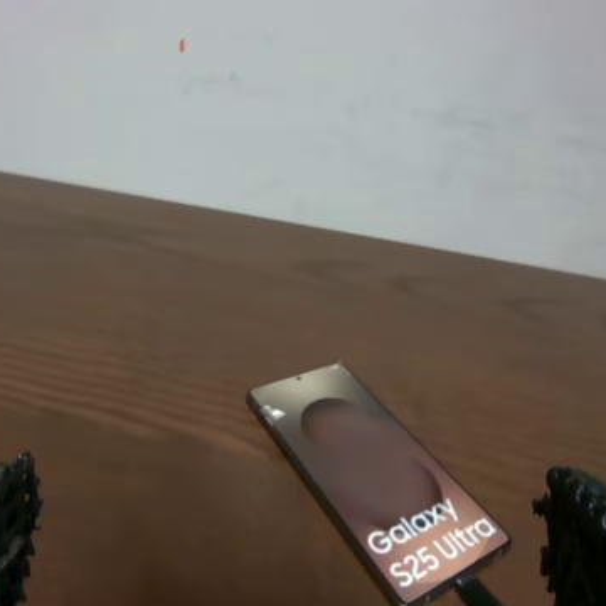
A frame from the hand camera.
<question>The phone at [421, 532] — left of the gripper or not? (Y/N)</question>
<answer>N</answer>
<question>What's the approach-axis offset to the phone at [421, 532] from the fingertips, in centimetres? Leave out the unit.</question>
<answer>13.1</answer>
